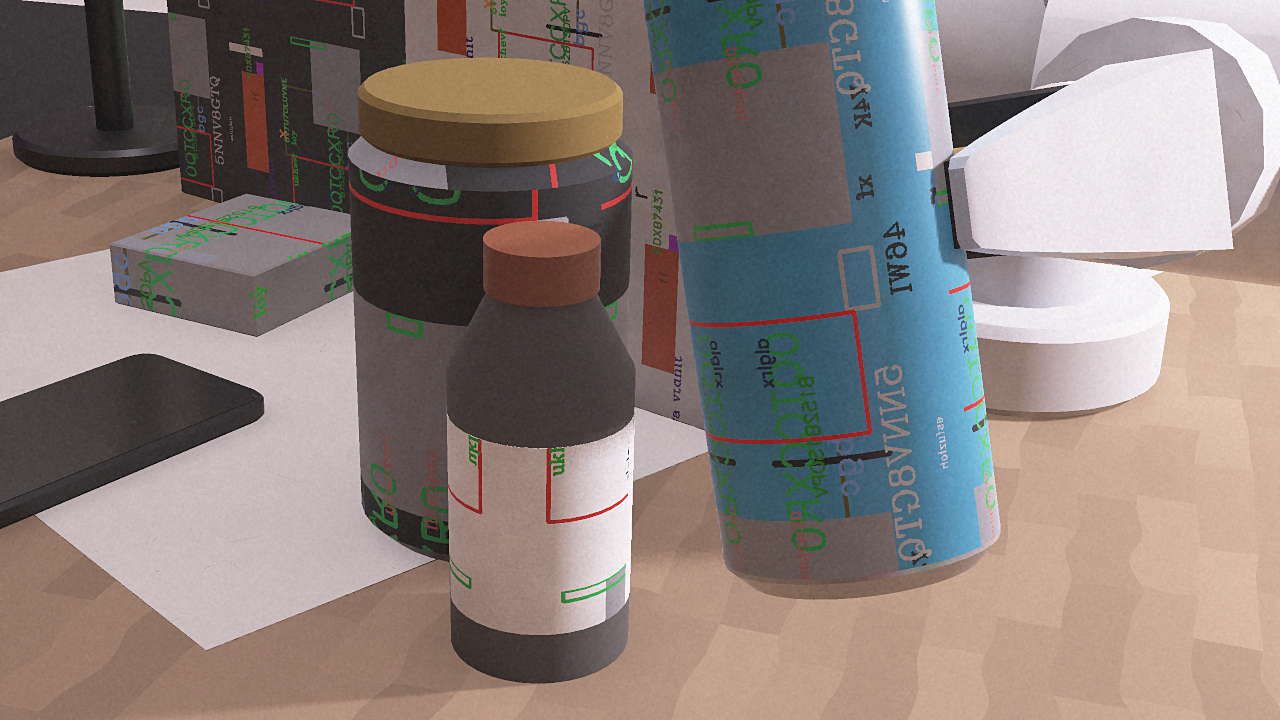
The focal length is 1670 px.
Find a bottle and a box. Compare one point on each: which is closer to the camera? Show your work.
Bottle: at (540, 463), depth ≈ 41.9 cm
Box: at (237, 264), depth ≈ 66.8 cm
Comparison: 41.9 < 66.8
Answer: bottle
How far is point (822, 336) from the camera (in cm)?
29.0
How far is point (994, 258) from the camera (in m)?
0.618
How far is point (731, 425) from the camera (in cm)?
30.3
